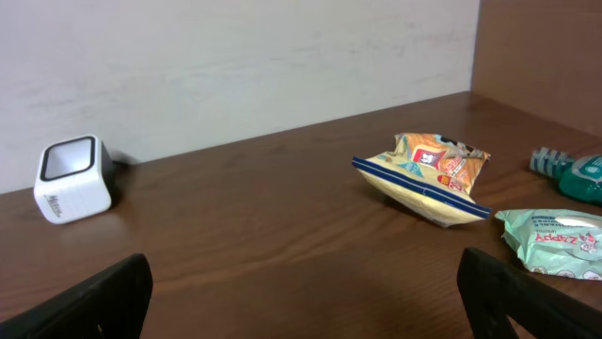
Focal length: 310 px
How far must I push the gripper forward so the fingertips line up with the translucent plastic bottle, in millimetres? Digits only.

239

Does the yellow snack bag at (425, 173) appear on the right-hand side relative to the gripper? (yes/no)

yes

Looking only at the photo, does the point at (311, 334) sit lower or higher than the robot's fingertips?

lower

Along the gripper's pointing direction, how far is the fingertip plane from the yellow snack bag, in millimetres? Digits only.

233

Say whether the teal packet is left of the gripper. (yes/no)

no

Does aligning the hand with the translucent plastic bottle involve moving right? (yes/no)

yes

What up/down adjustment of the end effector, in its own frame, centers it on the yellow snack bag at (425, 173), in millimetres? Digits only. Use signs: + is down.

74

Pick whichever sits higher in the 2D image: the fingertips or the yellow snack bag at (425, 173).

the yellow snack bag at (425, 173)

